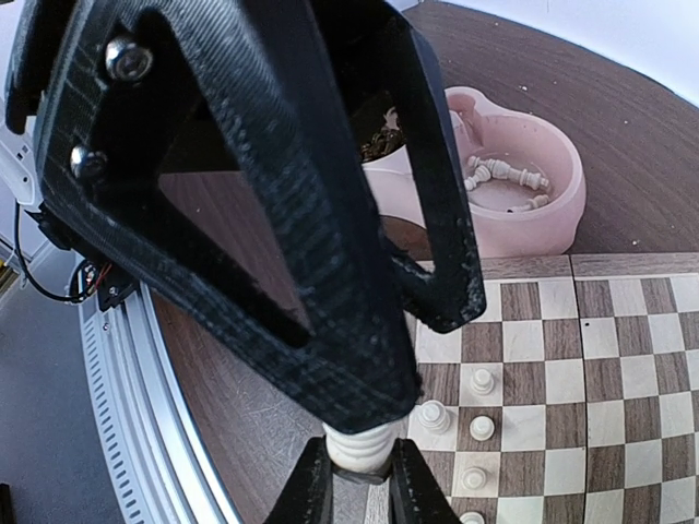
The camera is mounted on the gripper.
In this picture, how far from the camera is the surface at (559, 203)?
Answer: 25.6 cm
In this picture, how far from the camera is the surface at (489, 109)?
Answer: 33.1 cm
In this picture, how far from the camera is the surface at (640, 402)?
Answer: 18.6 cm
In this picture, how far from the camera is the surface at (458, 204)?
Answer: 8.0 cm
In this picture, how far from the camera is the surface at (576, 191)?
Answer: 25.7 cm
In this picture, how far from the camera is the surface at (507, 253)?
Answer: 28.0 cm
